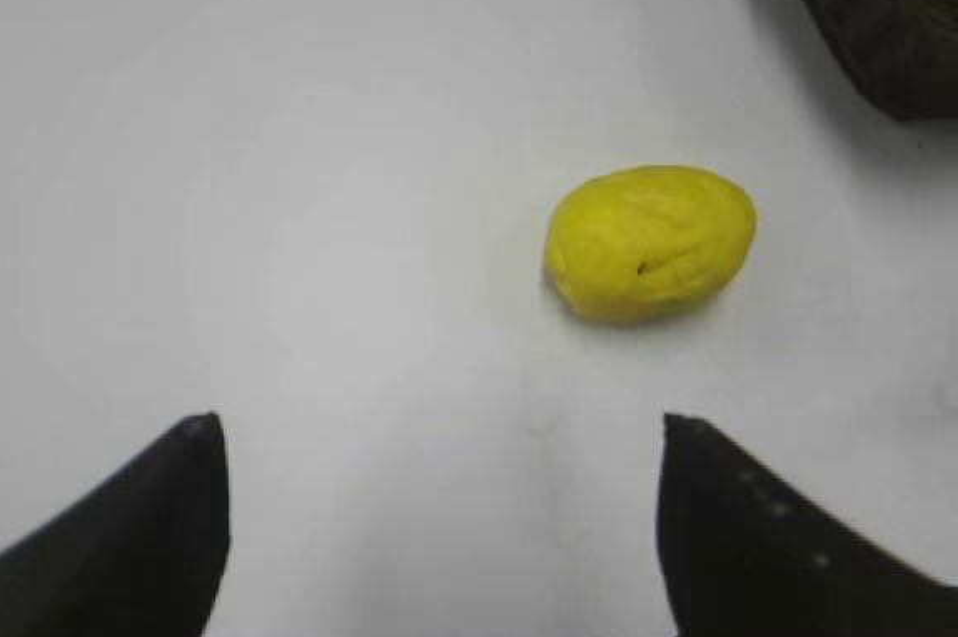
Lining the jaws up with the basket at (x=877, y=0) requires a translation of 17 cm right and 5 cm up.
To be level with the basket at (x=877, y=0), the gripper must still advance 24 cm.
